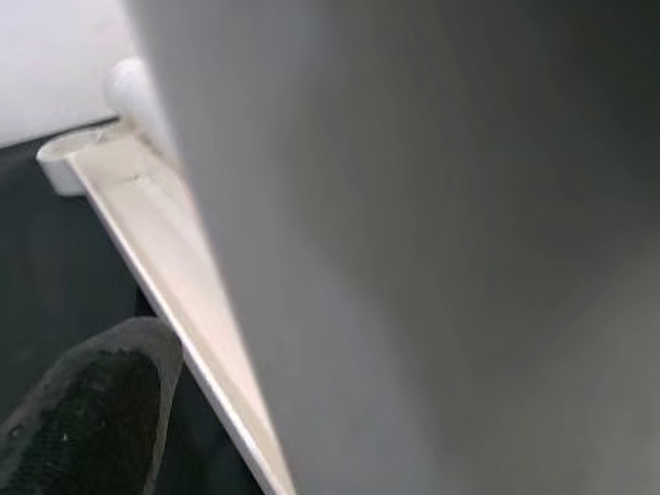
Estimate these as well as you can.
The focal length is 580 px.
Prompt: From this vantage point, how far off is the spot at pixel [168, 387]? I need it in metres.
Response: It's about 0.088 metres away.

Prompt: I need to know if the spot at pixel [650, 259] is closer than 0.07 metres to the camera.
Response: no

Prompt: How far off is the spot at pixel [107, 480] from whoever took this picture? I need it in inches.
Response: I'd say 2.6 inches.

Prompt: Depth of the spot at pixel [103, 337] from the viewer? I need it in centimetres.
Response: The depth is 9.4 centimetres.

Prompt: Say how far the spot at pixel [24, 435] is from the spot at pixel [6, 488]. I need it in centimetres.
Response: They're about 0.7 centimetres apart.

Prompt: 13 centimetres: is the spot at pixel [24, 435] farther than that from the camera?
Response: no

